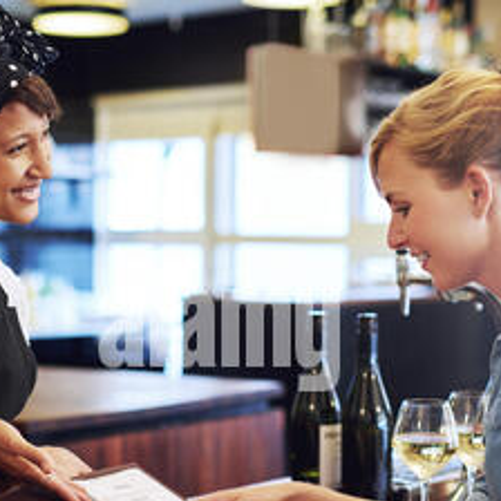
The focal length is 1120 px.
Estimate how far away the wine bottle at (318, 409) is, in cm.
208.4
